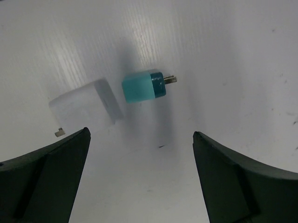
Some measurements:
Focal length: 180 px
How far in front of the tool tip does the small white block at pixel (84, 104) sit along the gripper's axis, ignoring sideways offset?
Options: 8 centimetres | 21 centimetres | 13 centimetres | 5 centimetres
5 centimetres
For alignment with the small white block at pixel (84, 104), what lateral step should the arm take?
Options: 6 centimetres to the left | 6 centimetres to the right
6 centimetres to the left
